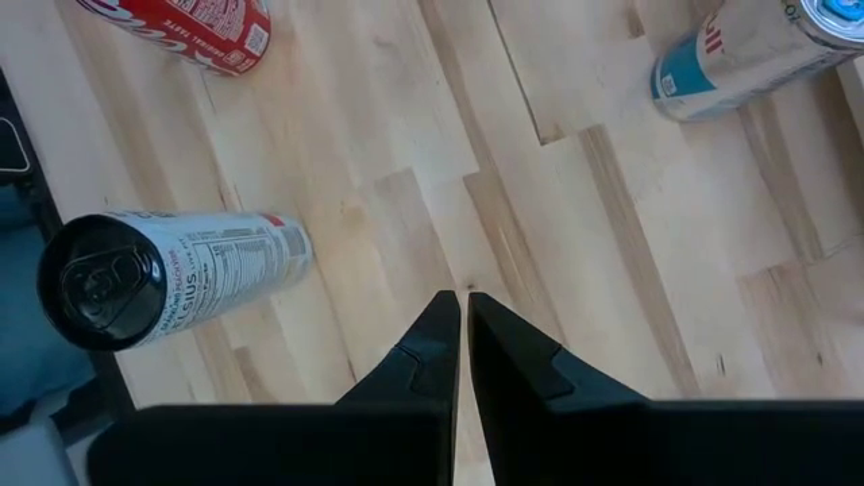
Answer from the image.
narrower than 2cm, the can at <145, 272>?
no
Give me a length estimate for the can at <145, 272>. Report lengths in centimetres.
14.2
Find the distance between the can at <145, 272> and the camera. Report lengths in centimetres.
16.9
